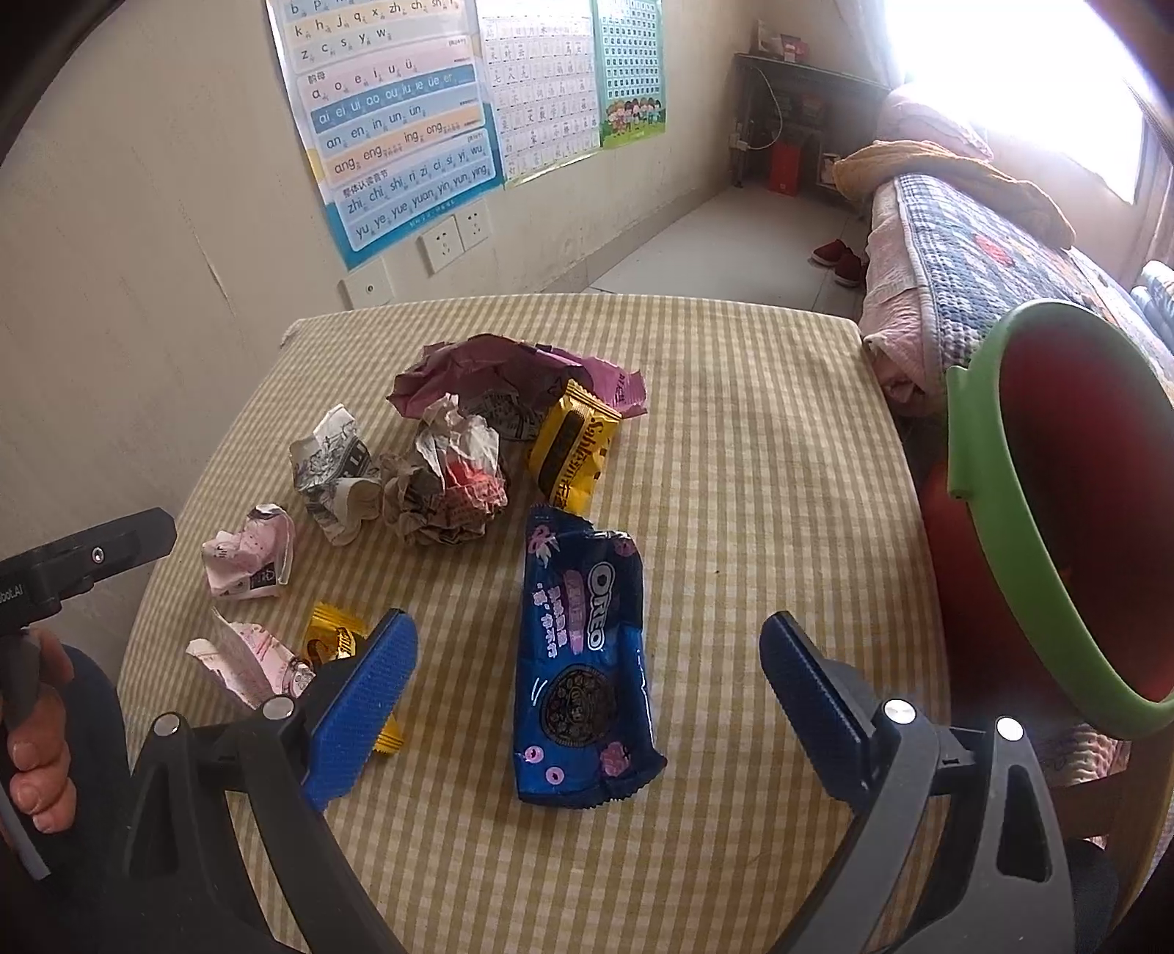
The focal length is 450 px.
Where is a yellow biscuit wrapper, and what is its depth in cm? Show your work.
Pixel: (571, 451)
Endpoints: (538, 434), (605, 460)
Size in pixels = √((605 − 538)² + (460 − 434)²) = 72 px
Physical size ≈ 3.8 cm
Distance from the camera = focal length × physical size ÷ size in pixels = 450 × 3.8 ÷ 72 = 23.8 cm
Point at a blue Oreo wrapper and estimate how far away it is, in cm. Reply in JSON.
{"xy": [582, 661], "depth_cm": 18.4}
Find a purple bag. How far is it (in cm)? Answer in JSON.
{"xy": [500, 373], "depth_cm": 22.8}
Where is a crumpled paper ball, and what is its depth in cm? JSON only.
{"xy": [447, 484], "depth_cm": 19.8}
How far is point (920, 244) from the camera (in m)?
0.377
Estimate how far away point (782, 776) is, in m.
0.155
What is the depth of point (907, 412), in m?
0.286
